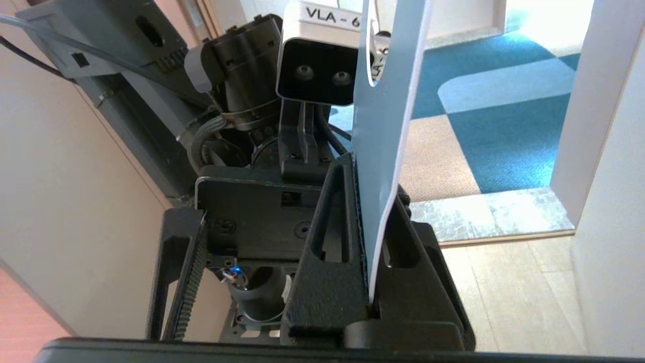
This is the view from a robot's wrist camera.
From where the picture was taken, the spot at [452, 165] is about 150.3 centimetres away.
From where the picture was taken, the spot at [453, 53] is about 248.2 centimetres away.
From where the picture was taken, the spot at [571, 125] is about 102.8 centimetres away.
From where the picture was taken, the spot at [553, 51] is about 208.0 centimetres away.
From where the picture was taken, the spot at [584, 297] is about 89.7 centimetres away.
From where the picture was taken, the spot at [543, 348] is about 86.3 centimetres away.
